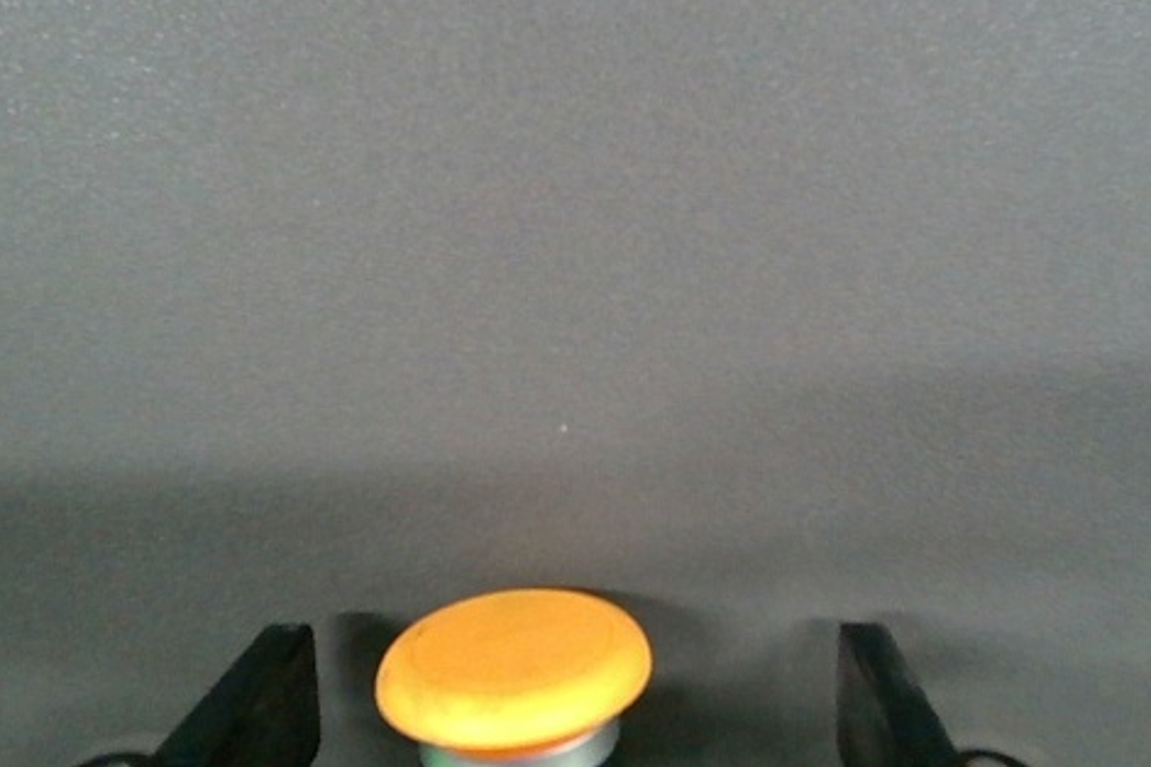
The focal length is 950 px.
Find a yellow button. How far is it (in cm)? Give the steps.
Location: (511, 672)
Endpoints: (378, 690), (650, 656)
Span in the image = sqrt((650 - 378)**2 + (690 - 656)**2) = 274 px
Real span ~ 3.9 cm
Distance from the camera = focal length * real span / span in the image = 950 * 3.9 / 274 = 13.5 cm
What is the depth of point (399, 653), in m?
0.139
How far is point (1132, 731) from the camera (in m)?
0.156
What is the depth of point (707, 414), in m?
0.150
